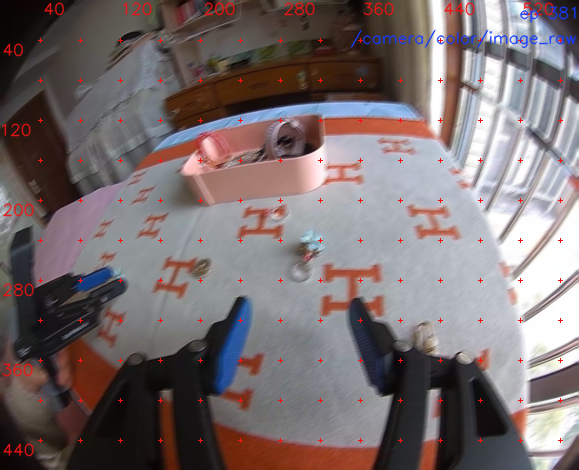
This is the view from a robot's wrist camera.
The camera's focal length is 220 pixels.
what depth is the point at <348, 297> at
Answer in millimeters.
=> 165
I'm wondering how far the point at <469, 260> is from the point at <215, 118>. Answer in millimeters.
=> 1308
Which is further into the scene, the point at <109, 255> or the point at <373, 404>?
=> point at <109, 255>
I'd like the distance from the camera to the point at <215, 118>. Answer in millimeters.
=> 1036
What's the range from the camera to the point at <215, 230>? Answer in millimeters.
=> 232
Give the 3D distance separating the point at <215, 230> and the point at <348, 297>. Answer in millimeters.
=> 156
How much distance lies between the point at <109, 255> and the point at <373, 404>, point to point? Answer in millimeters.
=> 378
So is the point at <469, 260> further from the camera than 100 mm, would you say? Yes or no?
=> Yes.
